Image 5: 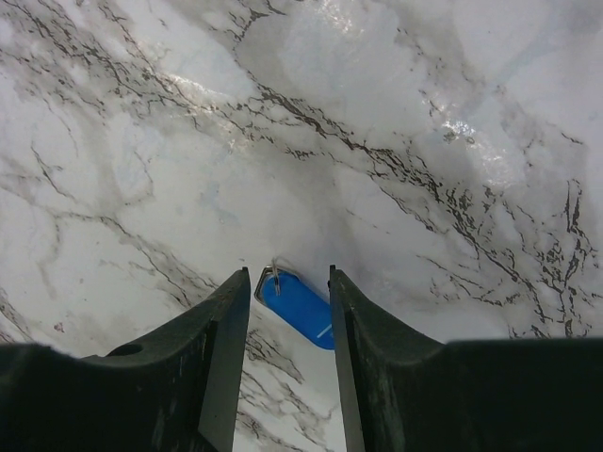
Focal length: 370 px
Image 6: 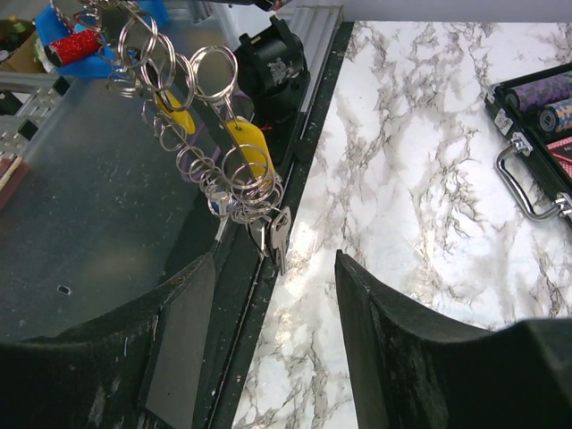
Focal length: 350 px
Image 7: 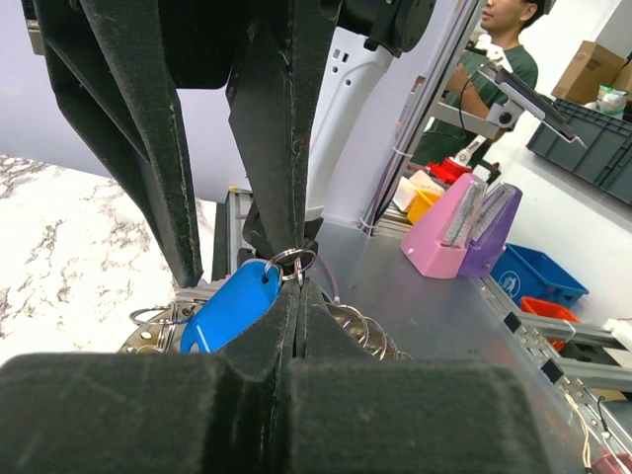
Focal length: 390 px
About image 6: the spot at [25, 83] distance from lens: 71 cm
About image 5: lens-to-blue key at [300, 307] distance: 18 cm
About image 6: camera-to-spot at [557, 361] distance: 3 cm
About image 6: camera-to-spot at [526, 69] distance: 53 cm
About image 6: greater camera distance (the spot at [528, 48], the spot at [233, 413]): the spot at [528, 48]
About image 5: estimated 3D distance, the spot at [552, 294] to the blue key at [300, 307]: 11 cm
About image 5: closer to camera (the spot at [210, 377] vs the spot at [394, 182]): the spot at [210, 377]
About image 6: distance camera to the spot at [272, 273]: 45 cm
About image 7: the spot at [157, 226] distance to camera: 11 cm
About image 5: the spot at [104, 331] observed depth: 22 cm
